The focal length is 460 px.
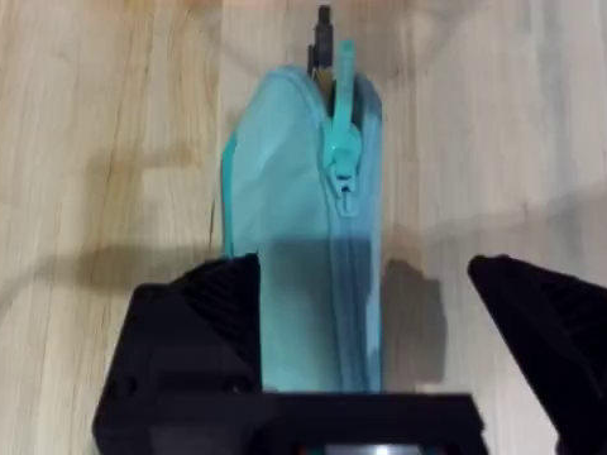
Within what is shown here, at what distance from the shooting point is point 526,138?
0.338 m

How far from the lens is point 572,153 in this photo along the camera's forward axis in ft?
1.122

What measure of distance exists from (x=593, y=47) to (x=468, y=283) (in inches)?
8.20

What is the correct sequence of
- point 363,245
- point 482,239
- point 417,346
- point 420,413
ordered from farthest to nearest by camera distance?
point 482,239, point 417,346, point 363,245, point 420,413

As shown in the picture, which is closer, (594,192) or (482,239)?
(482,239)

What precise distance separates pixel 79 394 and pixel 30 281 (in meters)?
0.072

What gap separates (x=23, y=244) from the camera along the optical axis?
26.2 cm

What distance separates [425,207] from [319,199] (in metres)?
0.128

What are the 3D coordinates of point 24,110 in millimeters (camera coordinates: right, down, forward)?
(-176, -74, 276)

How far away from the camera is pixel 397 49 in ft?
1.093

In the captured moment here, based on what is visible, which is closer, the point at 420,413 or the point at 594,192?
the point at 420,413

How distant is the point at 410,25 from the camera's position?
1.111 feet

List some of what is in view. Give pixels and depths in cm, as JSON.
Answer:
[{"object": "light blue soft fabric pouch", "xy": [302, 228], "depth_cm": 21.2}, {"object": "pale plank-grained wooden tabletop", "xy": [12, 151], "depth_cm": 27.0}]

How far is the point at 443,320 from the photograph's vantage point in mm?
301

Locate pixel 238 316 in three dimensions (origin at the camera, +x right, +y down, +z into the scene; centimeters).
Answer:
(-2.3, 3.2, 16.2)

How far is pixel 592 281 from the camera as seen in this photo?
32.6 cm

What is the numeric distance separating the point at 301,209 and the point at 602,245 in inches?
9.27

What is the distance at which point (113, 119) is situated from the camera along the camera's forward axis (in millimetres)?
286
